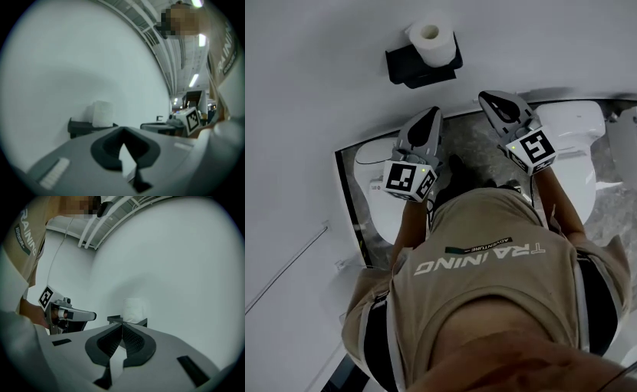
Out of the spot at (97, 275) and the roll seen at (133, 309), which is closer in? Answer: The roll seen at (133, 309)
quick q: the spot at (145, 315) farther from cam than the spot at (170, 286)? Answer yes or no. Answer: Yes
Depth estimate for the spot at (88, 256), please. No need to be exact. Answer: Approx. 118 cm
Say which is nearer to the lens: the spot at (77, 318) or the spot at (169, 294). Answer: The spot at (77, 318)
I'd like the distance from the camera to the spot at (76, 294). No need to be exact. Answer: Approx. 91 cm
What is the Euclidean distance between the spot at (170, 286) and the roll seen at (133, 309)? No need to be exact. Answer: Approx. 18 cm
Compute the norm of the vector from the spot at (88, 256) to the spot at (97, 275). No need to be exact. Answer: Approx. 95 cm
